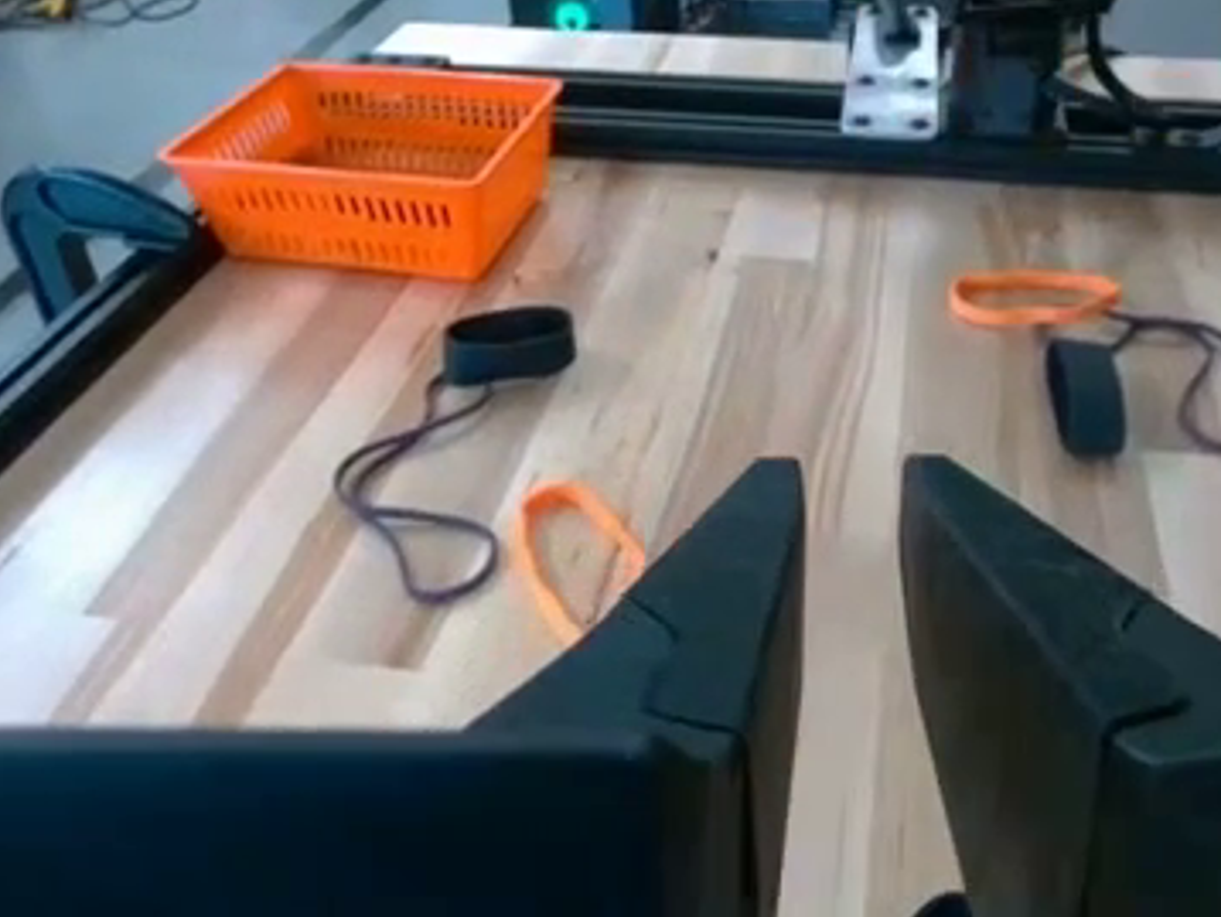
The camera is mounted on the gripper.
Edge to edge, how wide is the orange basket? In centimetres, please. 16.6 centimeters
